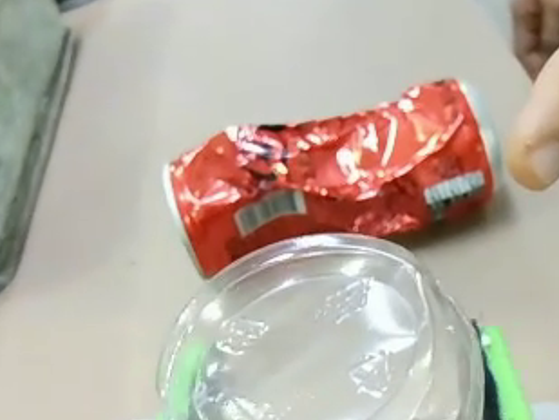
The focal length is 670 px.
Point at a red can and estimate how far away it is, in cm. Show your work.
Pixel: (341, 171)
Endpoints: (176, 214), (485, 144)
Apparent size = √((485 − 176)² + (214 − 144)²) = 317 px
Physical size ≈ 11.6 cm
Depth = focal length × physical size / apparent size = 670 × 11.6 / 317 = 24.5 cm
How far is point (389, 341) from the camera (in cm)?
12.4
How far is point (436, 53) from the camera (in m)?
0.362
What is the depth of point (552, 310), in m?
0.224
